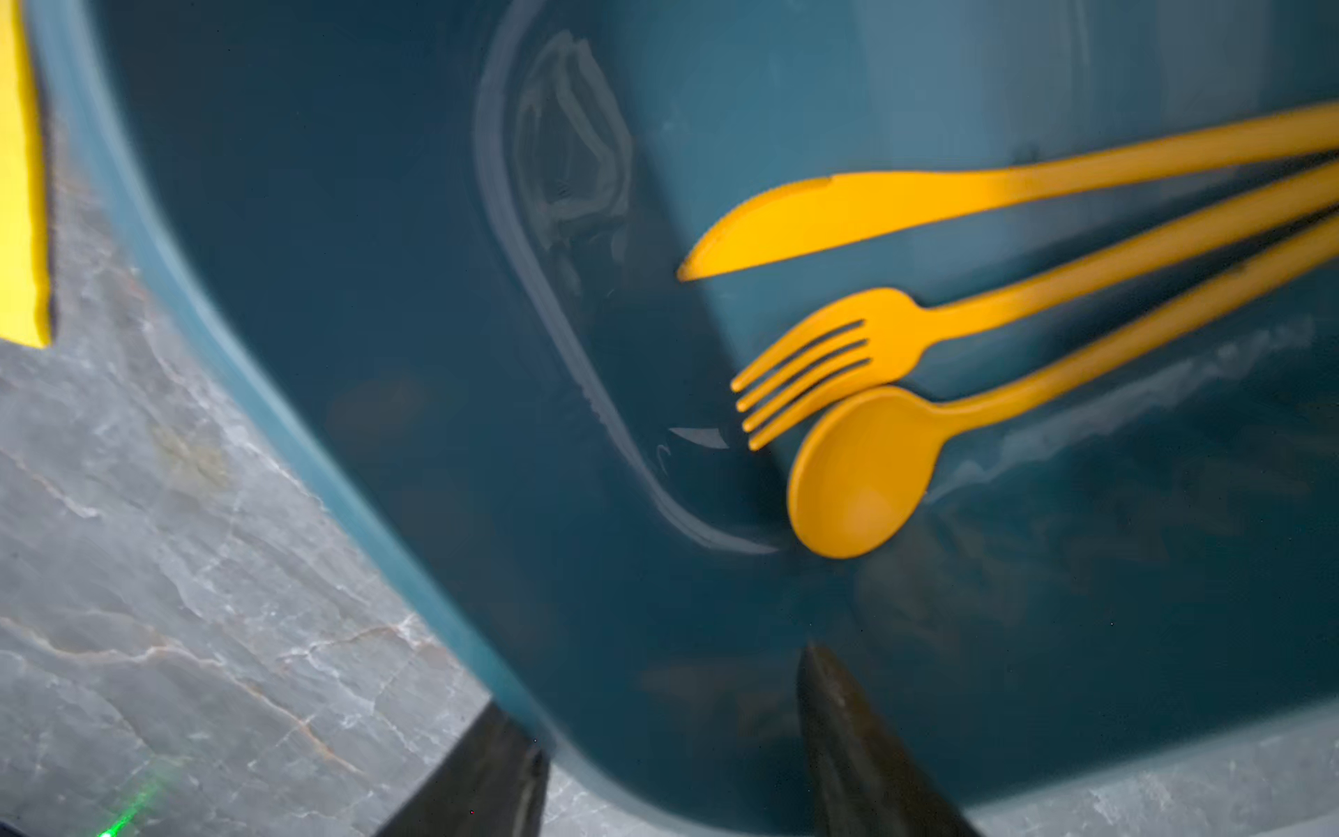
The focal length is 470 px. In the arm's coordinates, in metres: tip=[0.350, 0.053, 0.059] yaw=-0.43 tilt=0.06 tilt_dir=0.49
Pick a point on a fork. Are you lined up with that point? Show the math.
Fork: pixel (858, 344)
Going straight down, the gripper lands at: (672, 671)
Error right in the picture ≈ 0.044 m
Error up in the picture ≈ 0.052 m
Picture right, in the arm's axes = (cos(yaw), sin(yaw)) = (cos(-0.43), sin(-0.43)) = (0.909, -0.417)
Picture up, in the arm's axes = (-sin(yaw), cos(yaw)) = (0.417, 0.909)
Move = error right × picture right + error up × picture up = 0.044 × (0.909, -0.417) + 0.052 × (0.417, 0.909) = (0.062, 0.029) m
Goal = tip + move = (0.350, 0.053) + (0.062, 0.029) = (0.412, 0.082) m
Distance to move = √(0.062² + 0.029²) = 0.068 m
Lined up (within 0.02 m)? 0.068 ≥ 0.02, so no
